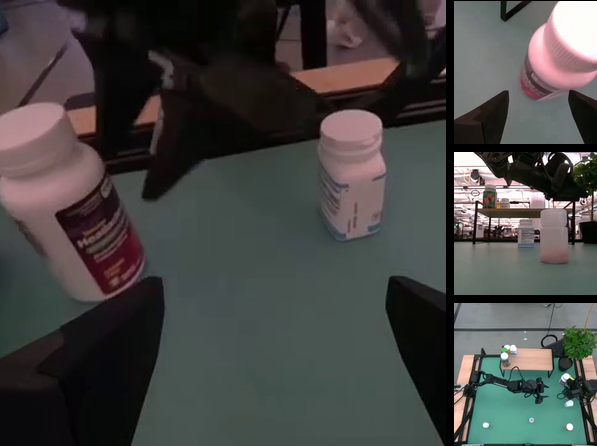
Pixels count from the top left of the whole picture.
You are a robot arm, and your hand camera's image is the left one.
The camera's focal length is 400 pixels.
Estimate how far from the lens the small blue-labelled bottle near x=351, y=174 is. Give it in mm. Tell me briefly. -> Looking through the camera, the small blue-labelled bottle near x=351, y=174 is about 252 mm away.
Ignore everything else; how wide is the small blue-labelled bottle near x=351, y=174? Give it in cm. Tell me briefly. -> The small blue-labelled bottle near x=351, y=174 measures 4.2 cm across.
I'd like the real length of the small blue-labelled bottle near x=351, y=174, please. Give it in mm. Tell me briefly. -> In real life, the small blue-labelled bottle near x=351, y=174 is about 89 mm long.
